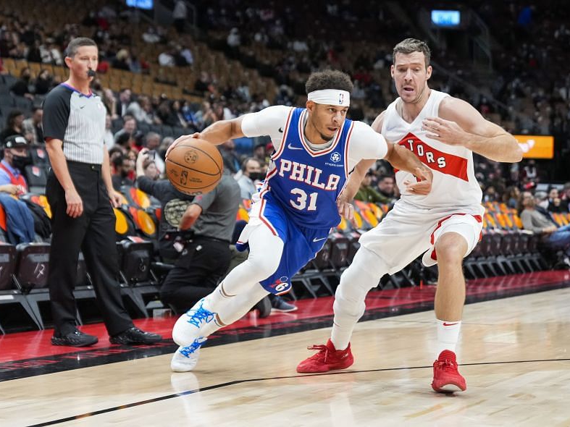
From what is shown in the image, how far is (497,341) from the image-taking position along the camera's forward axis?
5.96 meters

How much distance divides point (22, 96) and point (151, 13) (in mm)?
12167

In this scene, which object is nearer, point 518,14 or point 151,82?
point 151,82

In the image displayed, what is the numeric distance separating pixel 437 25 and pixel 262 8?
7884 millimetres

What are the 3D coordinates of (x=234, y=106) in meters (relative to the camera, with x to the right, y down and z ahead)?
(-1.09, -2.31, 18.11)

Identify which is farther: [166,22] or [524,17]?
[524,17]

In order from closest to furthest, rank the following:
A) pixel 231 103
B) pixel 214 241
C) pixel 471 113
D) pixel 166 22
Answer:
pixel 471 113
pixel 214 241
pixel 231 103
pixel 166 22

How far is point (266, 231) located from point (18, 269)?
293 cm

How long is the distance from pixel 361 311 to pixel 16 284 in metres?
3.12

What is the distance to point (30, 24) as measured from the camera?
18004 mm

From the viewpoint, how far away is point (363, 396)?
3.94m

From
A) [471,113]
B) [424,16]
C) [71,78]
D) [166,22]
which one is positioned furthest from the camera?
[424,16]

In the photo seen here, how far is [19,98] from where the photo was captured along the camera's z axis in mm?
13155

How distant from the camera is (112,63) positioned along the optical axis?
59.4ft

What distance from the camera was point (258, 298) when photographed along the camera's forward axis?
4570mm

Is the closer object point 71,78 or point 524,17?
point 71,78

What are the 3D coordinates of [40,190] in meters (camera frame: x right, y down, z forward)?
(-2.69, -0.25, 9.21)

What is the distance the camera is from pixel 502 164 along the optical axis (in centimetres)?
2464

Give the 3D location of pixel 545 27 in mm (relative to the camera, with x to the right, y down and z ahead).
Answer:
(9918, -7067, 31928)

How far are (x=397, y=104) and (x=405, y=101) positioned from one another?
7.1 inches

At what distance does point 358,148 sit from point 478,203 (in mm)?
735

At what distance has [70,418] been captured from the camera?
136 inches

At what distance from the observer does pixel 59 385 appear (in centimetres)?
425
